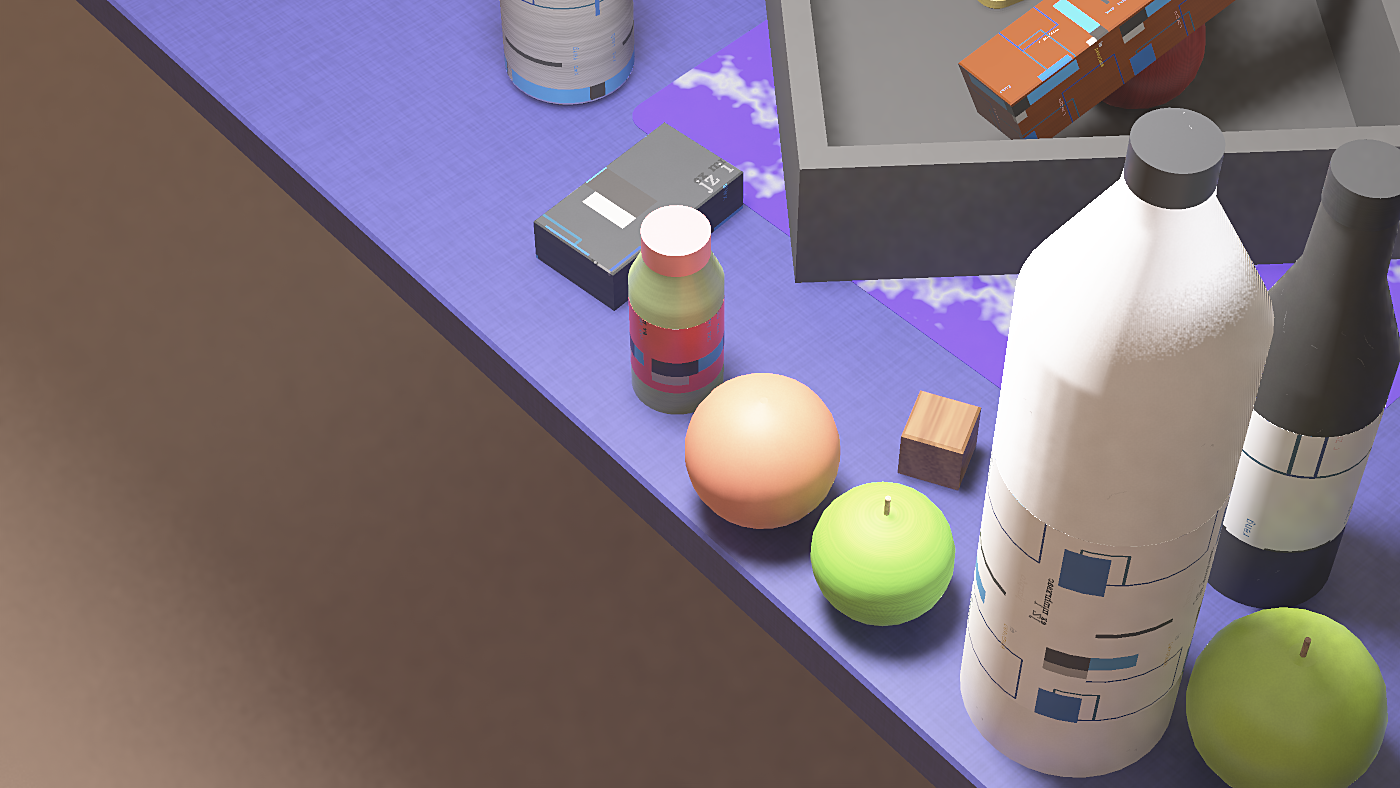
The box @ (620, 202) has a depth from the camera of 1.164 m.
A string stretched from the bottle @ (676, 312) to the ball @ (762, 450) would measure 0.078 m.
Going straight from the surface at (884, 746) to the box @ (620, 202) covers 0.885 m.
The camera depth at the ball @ (762, 450) is 1.024 m.
The nearer to the camera, of the bottle @ (676, 312) and the surface at (182, 327), is the bottle @ (676, 312).
The surface at (884, 746) sits 1.948 m from the camera.
From the lens, the surface at (383, 408) is about 2.171 m away.
By my estimate, the surface at (989, 189) is 1.124 m from the camera.
